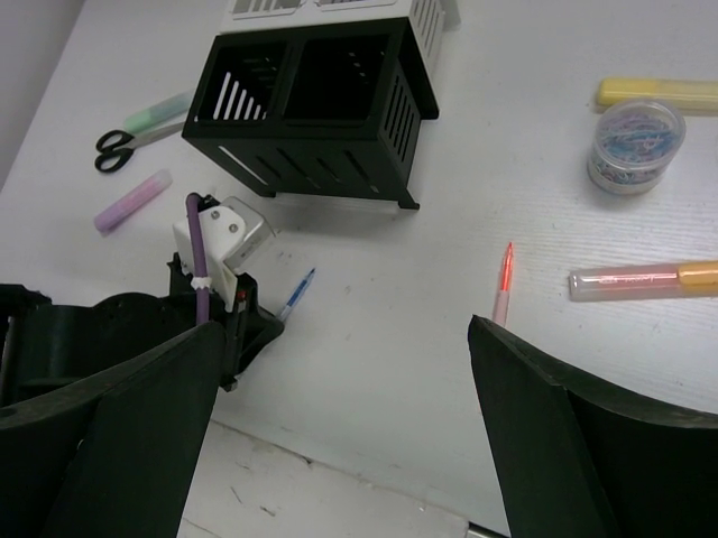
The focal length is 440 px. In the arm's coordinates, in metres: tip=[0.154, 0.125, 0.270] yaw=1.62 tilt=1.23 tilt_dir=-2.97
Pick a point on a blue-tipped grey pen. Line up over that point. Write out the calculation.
Blue-tipped grey pen: pixel (305, 283)
Going straight down, the gripper lands at: (461, 385)
Gap right in the image ≈ -0.147 m
Gap up in the image ≈ 0.107 m
Image right, in the arm's axes = (cos(yaw), sin(yaw)) = (cos(1.62), sin(1.62)) = (-0.049, 0.999)
Image up, in the arm's axes = (-sin(yaw), cos(yaw)) = (-0.999, -0.049)
Move = gap right · image right + gap up · image up = -0.147 · (-0.049, 0.999) + 0.107 · (-0.999, -0.049) = (-0.100, -0.152) m
Target = tip + move = (0.154, 0.125) + (-0.100, -0.152) = (0.054, -0.027) m
Distance to move = √((-0.100)² + (-0.152)²) = 0.182 m
Lined up before the move (within 0.02 m)? 0.182 ≥ 0.02, so no
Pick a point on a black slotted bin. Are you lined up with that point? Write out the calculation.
Black slotted bin: pixel (310, 109)
Going straight down, the gripper lands at: (461, 385)
Gap right in the image ≈ -0.093 m
Gap up in the image ≈ 0.229 m
Image right, in the arm's axes = (cos(yaw), sin(yaw)) = (cos(1.62), sin(1.62)) = (-0.049, 0.999)
Image up, in the arm's axes = (-sin(yaw), cos(yaw)) = (-0.999, -0.049)
Move = gap right · image right + gap up · image up = -0.093 · (-0.049, 0.999) + 0.229 · (-0.999, -0.049) = (-0.224, -0.104) m
Target = tip + move = (0.154, 0.125) + (-0.224, -0.104) = (-0.070, 0.021) m
Distance to move = √((-0.224)² + (-0.104)²) = 0.247 m
Lined up (within 0.02 m)? 0.247 ≥ 0.02, so no
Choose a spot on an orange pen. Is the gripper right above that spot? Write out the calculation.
Orange pen: pixel (507, 269)
Going straight down, the gripper lands at: (461, 385)
Gap right in the image ≈ 0.049 m
Gap up in the image ≈ 0.095 m
Image right, in the arm's axes = (cos(yaw), sin(yaw)) = (cos(1.62), sin(1.62)) = (-0.049, 0.999)
Image up, in the arm's axes = (-sin(yaw), cos(yaw)) = (-0.999, -0.049)
Move = gap right · image right + gap up · image up = 0.049 · (-0.049, 0.999) + 0.095 · (-0.999, -0.049) = (-0.097, 0.044) m
Target = tip + move = (0.154, 0.125) + (-0.097, 0.044) = (0.057, 0.169) m
Distance to move = √((-0.097)² + 0.044²) = 0.107 m
Lined up (within 0.02 m)? 0.107 ≥ 0.02, so no
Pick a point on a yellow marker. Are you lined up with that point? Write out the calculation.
Yellow marker: pixel (697, 95)
Going straight down, the gripper lands at: (461, 385)
Gap right in the image ≈ 0.212 m
Gap up in the image ≈ 0.217 m
Image right, in the arm's axes = (cos(yaw), sin(yaw)) = (cos(1.62), sin(1.62)) = (-0.049, 0.999)
Image up, in the arm's axes = (-sin(yaw), cos(yaw)) = (-0.999, -0.049)
Move = gap right · image right + gap up · image up = 0.212 · (-0.049, 0.999) + 0.217 · (-0.999, -0.049) = (-0.227, 0.201) m
Target = tip + move = (0.154, 0.125) + (-0.227, 0.201) = (-0.073, 0.326) m
Distance to move = √((-0.227)² + 0.201²) = 0.303 m
Lined up (within 0.02 m)? 0.303 ≥ 0.02, so no
